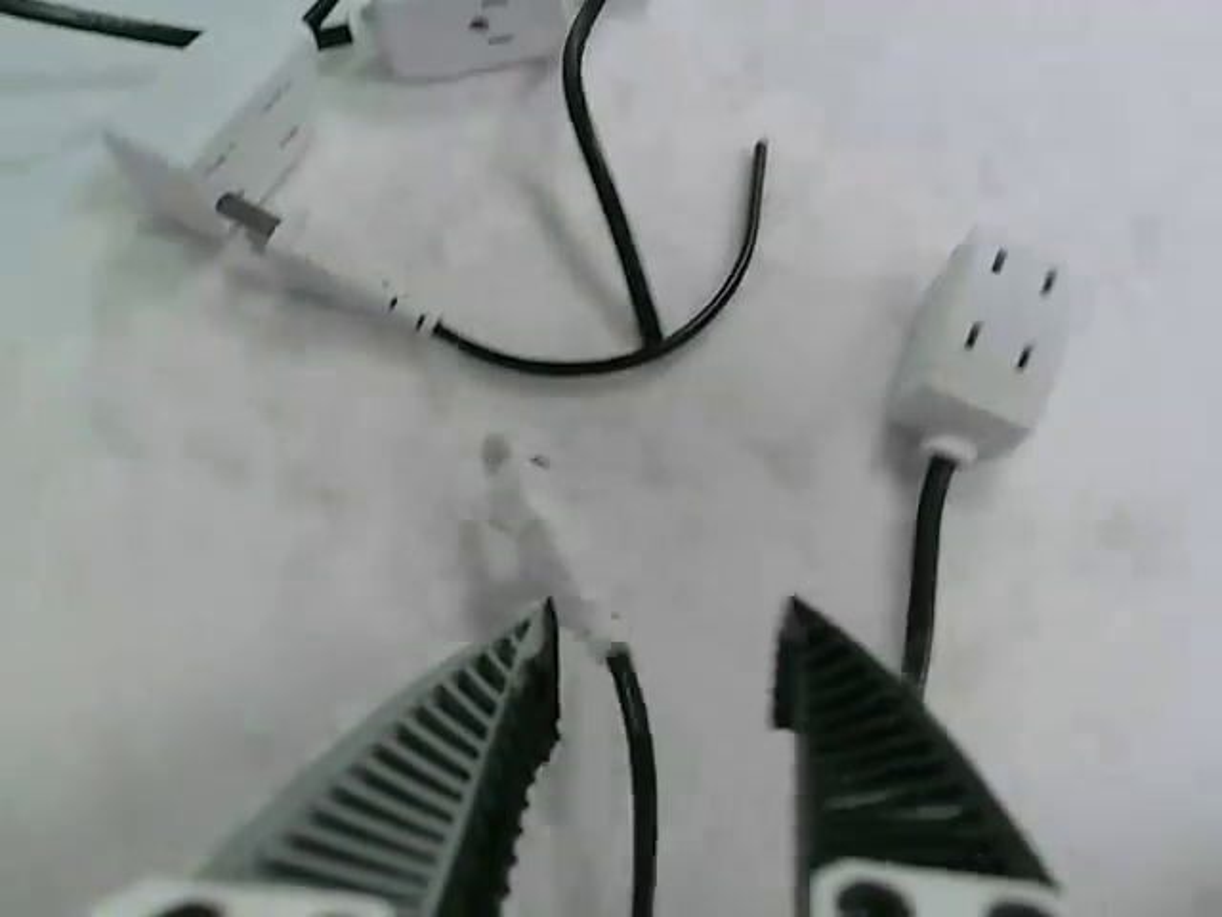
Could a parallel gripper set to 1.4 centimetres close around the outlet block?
No
